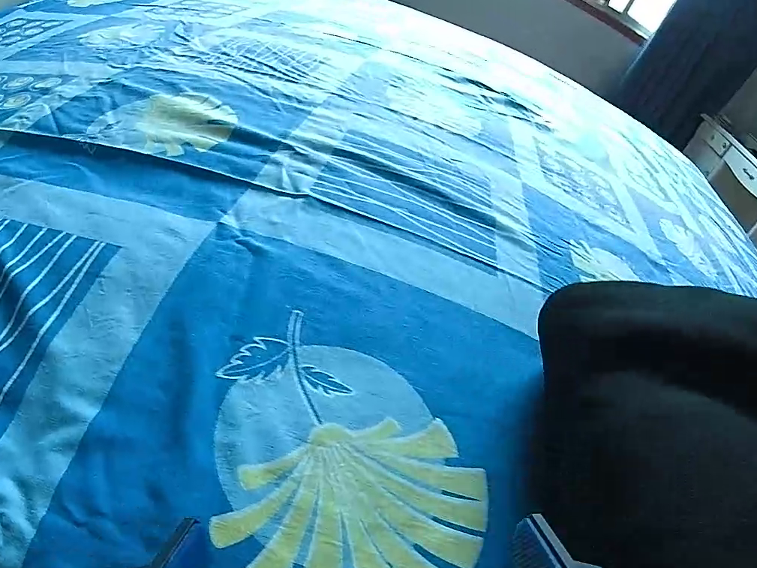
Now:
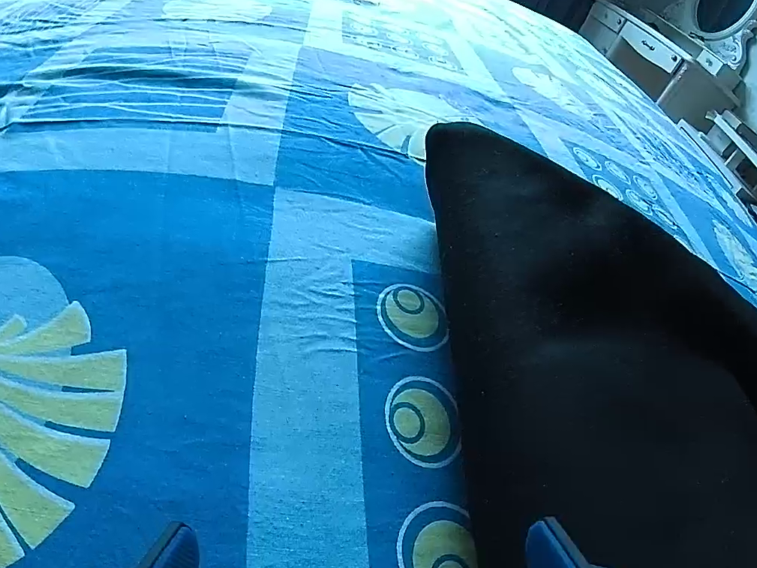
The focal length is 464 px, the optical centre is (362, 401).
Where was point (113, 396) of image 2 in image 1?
[481, 505]
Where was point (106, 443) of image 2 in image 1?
[481, 540]
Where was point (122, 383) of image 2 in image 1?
[485, 495]
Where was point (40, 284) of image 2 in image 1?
[403, 393]
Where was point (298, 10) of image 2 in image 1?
[501, 131]
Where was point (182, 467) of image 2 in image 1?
hidden
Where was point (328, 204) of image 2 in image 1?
hidden
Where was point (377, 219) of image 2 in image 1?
hidden
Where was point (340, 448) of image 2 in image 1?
hidden
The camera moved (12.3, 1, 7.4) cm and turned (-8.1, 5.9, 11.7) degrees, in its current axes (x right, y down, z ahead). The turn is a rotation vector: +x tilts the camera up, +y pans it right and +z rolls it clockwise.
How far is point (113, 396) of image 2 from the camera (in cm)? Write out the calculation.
Same point in image 1: (481, 505)
Lens distortion: too large to triangulate
Depth ≈ 14.0 cm
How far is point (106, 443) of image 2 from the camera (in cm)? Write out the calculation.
Same point in image 1: (481, 540)
Lens distortion: too large to triangulate
Depth ≈ 13.2 cm
